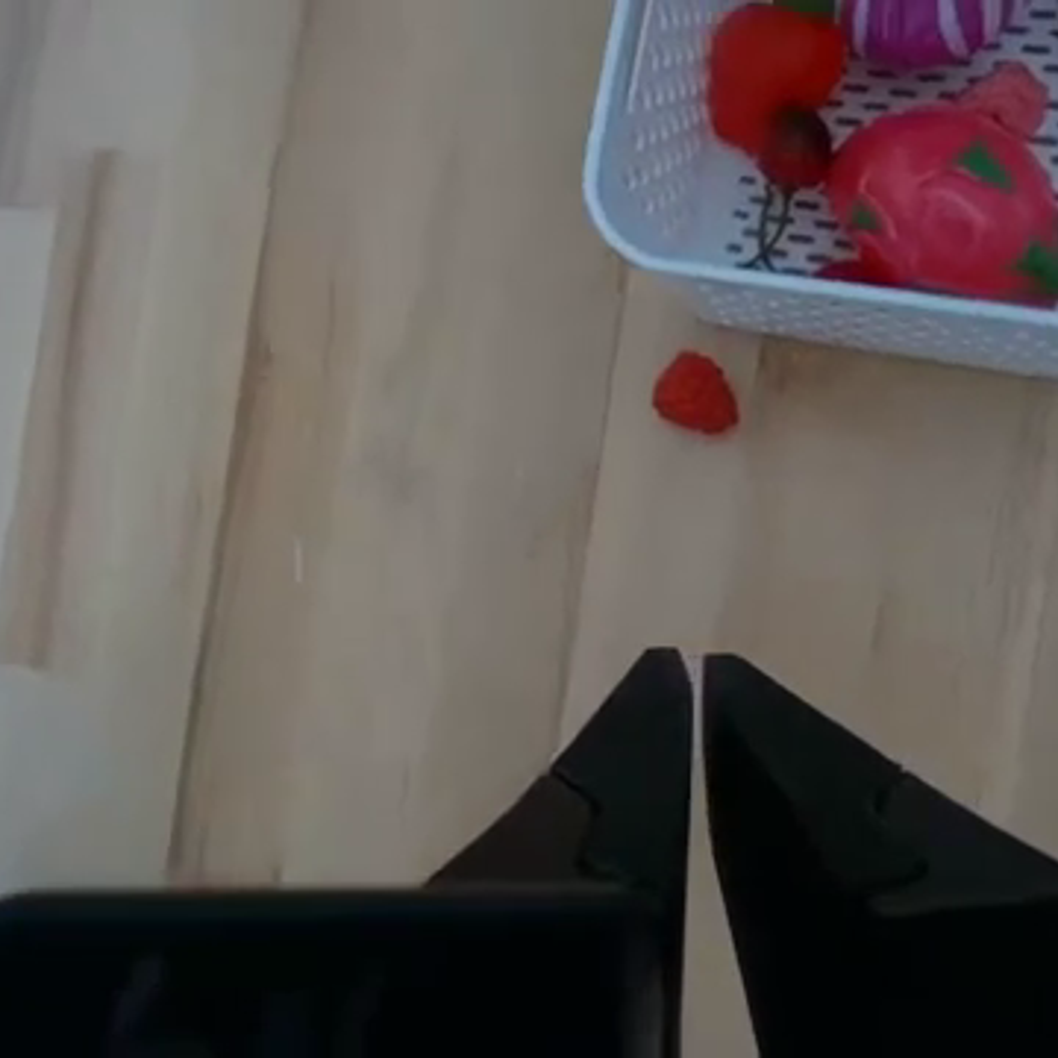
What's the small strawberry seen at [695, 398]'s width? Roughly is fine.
Approximately 3 cm.
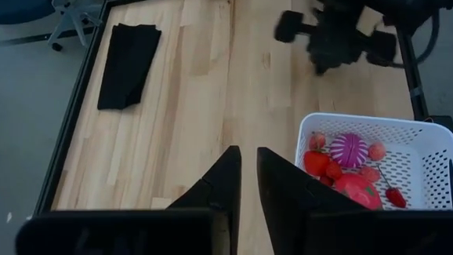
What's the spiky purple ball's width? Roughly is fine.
Approximately 5 cm.
